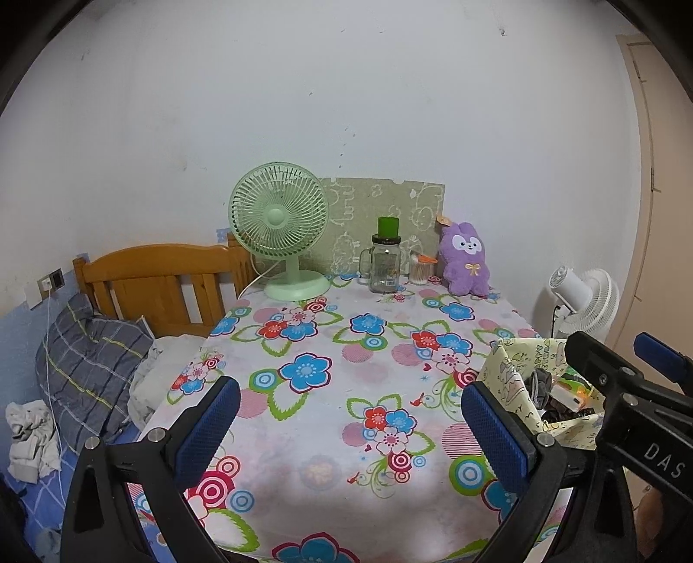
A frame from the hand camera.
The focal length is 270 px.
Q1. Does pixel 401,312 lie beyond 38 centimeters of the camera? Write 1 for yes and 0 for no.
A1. 1

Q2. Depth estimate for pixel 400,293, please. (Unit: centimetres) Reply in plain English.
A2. 67.4 centimeters, roughly.

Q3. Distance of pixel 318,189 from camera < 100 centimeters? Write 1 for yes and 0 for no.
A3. 1

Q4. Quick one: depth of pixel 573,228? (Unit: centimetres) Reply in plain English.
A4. About 70.4 centimeters.

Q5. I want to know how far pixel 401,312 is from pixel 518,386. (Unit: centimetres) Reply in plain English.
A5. Estimated: 36.3 centimeters.

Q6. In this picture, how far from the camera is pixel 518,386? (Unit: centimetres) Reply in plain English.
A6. It's about 23.2 centimeters away.

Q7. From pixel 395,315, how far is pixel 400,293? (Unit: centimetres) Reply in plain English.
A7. It's about 11.7 centimeters.

